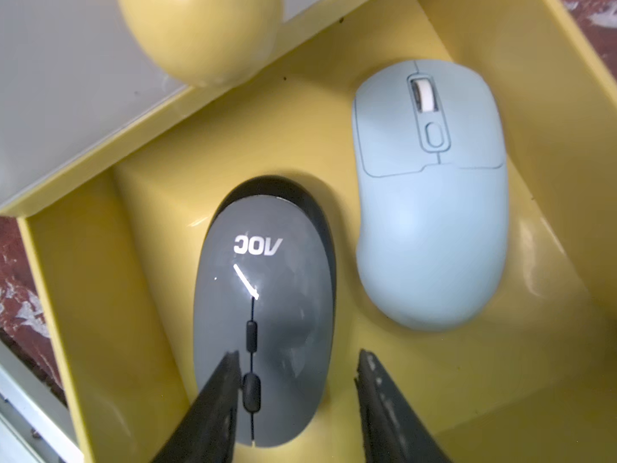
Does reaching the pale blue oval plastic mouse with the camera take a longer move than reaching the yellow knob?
Yes
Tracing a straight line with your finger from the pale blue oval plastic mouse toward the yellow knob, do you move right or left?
Left
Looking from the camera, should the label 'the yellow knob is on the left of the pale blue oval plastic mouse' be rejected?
No
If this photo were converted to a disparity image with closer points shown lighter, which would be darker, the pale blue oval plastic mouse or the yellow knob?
The pale blue oval plastic mouse
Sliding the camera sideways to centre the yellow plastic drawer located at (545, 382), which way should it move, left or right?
Right
